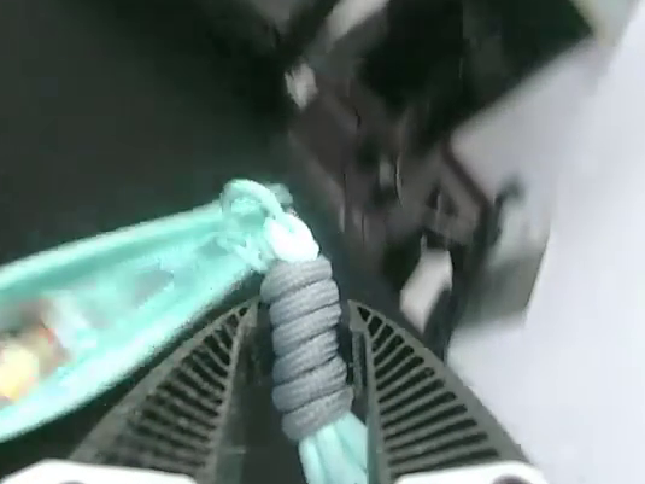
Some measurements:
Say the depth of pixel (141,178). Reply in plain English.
That's 41.9 centimeters.
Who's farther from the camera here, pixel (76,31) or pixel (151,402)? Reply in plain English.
I think pixel (76,31).
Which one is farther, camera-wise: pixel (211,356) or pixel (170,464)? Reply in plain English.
The farther one is pixel (211,356).
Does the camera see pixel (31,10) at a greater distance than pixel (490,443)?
Yes.
